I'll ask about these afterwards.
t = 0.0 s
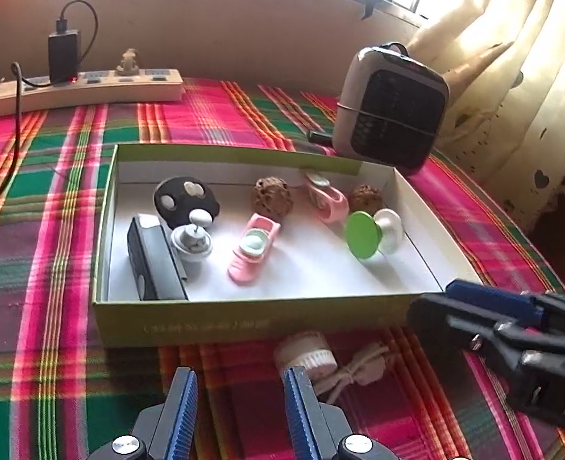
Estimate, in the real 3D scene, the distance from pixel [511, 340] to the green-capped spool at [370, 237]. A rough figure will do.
Roughly 0.14 meters
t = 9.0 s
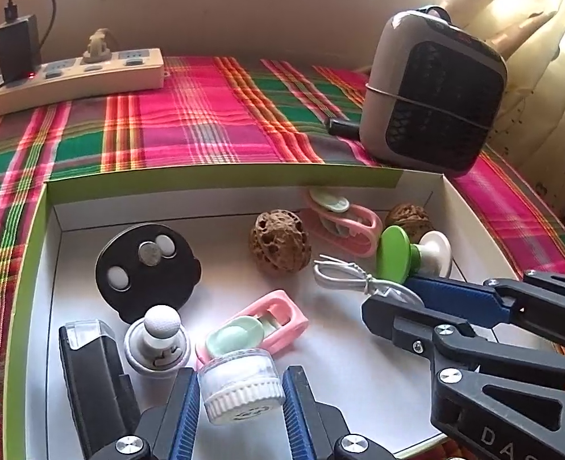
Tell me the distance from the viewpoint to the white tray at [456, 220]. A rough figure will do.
Roughly 0.21 meters
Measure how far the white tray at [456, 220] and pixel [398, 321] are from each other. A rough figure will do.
Roughly 0.11 meters
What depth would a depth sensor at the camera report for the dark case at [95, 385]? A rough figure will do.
Roughly 0.09 meters
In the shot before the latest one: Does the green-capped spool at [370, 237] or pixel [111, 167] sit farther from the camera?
The green-capped spool at [370, 237]
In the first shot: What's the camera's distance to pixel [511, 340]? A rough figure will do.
Roughly 0.10 meters
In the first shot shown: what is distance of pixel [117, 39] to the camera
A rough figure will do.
Roughly 0.47 meters
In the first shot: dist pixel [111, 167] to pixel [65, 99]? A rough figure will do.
Roughly 0.24 meters
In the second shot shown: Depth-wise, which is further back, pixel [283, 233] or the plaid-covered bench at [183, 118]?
The plaid-covered bench at [183, 118]
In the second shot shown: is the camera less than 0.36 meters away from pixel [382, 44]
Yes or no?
Yes
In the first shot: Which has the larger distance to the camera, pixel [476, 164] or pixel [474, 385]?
Pixel [476, 164]
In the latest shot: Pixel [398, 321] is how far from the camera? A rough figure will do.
Roughly 0.14 meters
